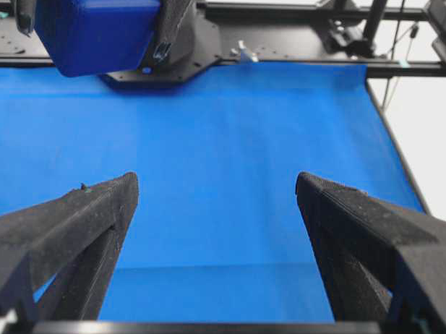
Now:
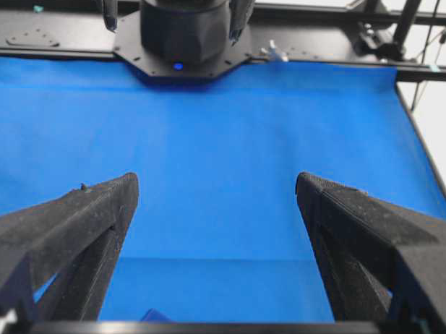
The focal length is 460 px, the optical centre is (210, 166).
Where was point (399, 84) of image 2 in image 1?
[369, 81]
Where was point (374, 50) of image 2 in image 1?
[344, 48]
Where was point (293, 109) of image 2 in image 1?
[264, 110]
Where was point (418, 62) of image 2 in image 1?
[388, 58]
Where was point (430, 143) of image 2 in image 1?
[401, 140]
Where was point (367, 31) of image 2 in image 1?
[337, 28]
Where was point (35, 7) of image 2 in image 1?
[0, 13]
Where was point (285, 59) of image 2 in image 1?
[255, 59]
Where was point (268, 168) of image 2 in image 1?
[240, 171]
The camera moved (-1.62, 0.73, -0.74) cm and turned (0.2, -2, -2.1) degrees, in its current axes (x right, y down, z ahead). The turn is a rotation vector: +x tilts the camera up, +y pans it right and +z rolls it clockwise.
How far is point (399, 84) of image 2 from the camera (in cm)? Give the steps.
Same point in image 1: (369, 81)
Lens distortion: small
Without the rotation = (369, 81) rotated by (-0.2, 2, 2.1) degrees = (390, 88)
Disparity in x = 390 − 399 = -9 px, too small to triangulate
Estimated depth ≈ 68.3 cm
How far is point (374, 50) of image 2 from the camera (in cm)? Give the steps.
Same point in image 1: (344, 48)
Lens distortion: small
Without the rotation = (344, 48) rotated by (-0.2, 2, 2.1) degrees = (366, 54)
Disparity in x = 366 − 374 = -8 px, too small to triangulate
Estimated depth ≈ 74.1 cm
